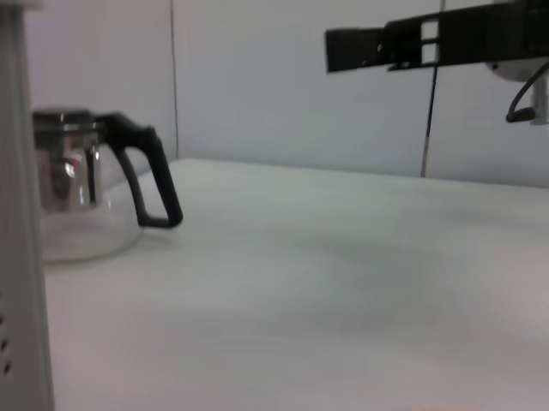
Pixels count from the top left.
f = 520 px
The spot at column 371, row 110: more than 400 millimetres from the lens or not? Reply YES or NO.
YES.
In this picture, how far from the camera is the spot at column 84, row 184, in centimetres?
I'd estimate 45.6 centimetres.
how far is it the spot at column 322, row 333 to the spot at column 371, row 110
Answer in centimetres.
Best guess: 47.6 centimetres.
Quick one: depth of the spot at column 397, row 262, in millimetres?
463 millimetres or so.
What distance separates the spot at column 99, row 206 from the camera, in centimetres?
It's 47.4 centimetres away.
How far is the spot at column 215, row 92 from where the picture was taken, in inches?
Around 32.0 inches.
